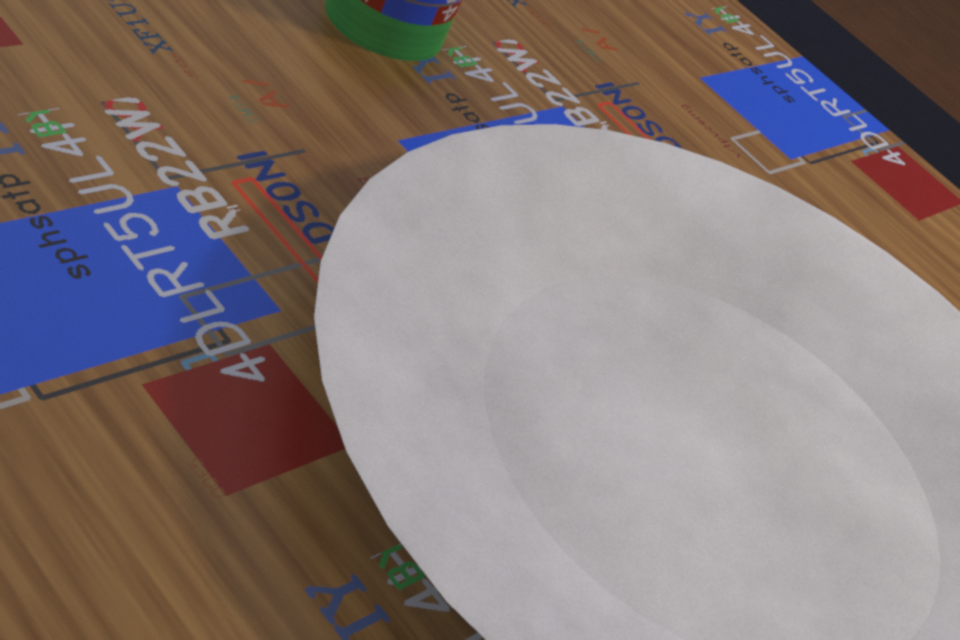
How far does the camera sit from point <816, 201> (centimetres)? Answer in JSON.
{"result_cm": 52.5}
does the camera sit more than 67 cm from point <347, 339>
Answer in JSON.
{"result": false}
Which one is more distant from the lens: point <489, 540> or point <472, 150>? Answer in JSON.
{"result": "point <472, 150>"}
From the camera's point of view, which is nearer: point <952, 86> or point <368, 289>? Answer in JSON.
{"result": "point <368, 289>"}
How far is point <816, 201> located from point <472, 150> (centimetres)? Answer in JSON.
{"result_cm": 16.2}
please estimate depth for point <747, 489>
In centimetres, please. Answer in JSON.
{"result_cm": 38.6}
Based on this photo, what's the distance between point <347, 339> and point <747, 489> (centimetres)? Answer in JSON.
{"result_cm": 12.0}
